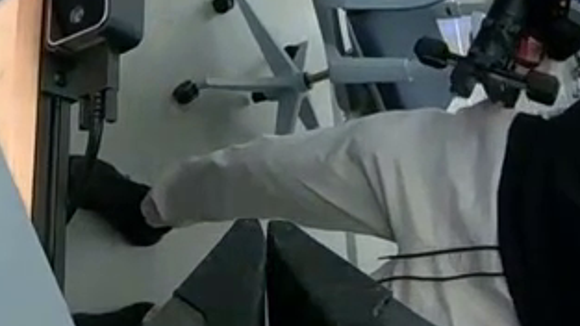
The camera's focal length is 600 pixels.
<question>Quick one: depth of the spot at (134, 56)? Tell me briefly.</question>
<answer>Seen from the camera, the spot at (134, 56) lies at a depth of 59.3 inches.</answer>
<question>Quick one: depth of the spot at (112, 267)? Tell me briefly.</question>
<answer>Seen from the camera, the spot at (112, 267) lies at a depth of 52.0 inches.</answer>
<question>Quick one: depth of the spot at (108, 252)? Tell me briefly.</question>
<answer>Seen from the camera, the spot at (108, 252) lies at a depth of 52.0 inches.</answer>
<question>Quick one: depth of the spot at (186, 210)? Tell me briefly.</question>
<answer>Seen from the camera, the spot at (186, 210) lies at a depth of 48.3 inches.</answer>
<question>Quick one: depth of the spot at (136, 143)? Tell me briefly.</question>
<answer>Seen from the camera, the spot at (136, 143) lies at a depth of 57.3 inches.</answer>
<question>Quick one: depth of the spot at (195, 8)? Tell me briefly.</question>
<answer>Seen from the camera, the spot at (195, 8) lies at a depth of 69.1 inches.</answer>
